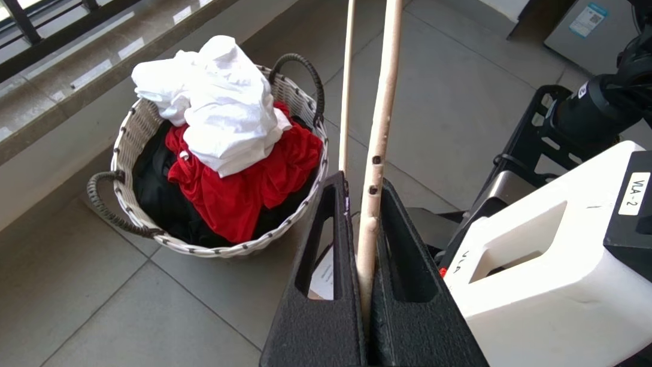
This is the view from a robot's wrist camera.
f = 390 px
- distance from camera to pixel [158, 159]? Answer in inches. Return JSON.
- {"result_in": 28.0}
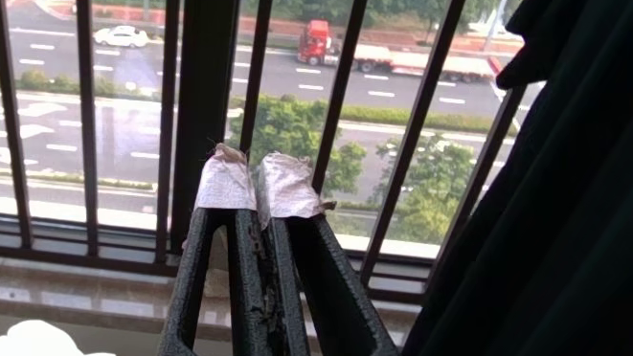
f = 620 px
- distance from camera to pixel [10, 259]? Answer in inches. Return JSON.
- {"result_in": 46.1}
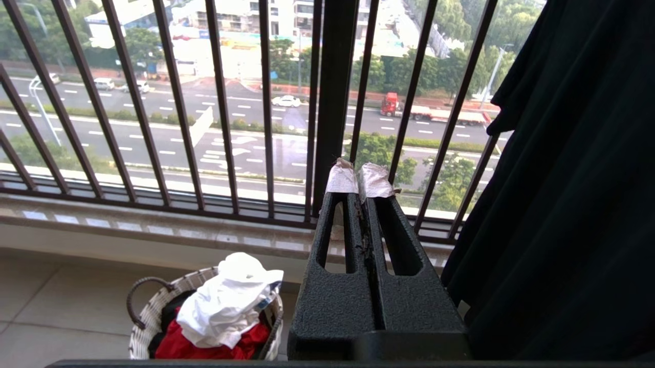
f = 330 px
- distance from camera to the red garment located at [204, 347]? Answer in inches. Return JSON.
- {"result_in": 32.0}
